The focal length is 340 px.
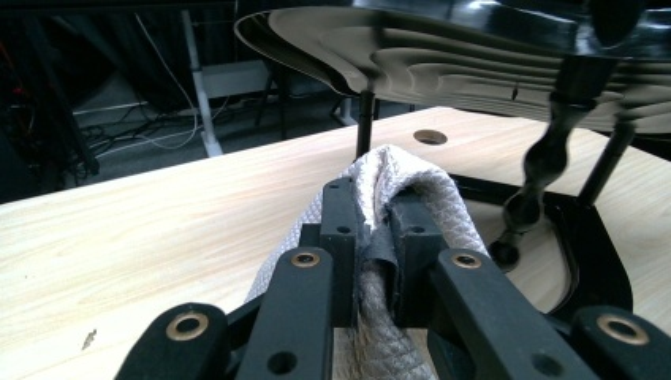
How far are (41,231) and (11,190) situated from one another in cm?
118.3

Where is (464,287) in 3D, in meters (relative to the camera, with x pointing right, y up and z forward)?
(0.024, -0.018, 0.063)

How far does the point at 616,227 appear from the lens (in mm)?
360

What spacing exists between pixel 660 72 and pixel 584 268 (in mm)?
209

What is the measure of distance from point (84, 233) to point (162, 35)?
1.666 meters

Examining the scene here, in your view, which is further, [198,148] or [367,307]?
[198,148]

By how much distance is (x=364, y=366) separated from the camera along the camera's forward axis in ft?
0.275

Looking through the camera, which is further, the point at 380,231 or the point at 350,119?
the point at 350,119

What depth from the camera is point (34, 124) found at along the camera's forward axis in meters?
1.457

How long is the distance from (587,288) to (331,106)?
1958 mm

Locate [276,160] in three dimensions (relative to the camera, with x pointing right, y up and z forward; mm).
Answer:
(-77, 39, 452)

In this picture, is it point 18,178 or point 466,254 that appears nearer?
point 466,254

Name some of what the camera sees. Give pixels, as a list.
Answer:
- grey cloth [431, 197]
- black tray [475, 54]

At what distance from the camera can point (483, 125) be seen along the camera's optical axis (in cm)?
55.1

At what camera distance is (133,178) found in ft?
1.357

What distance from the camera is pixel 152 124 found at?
1876 mm

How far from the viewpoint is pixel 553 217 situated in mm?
363

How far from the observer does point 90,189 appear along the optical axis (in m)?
0.395
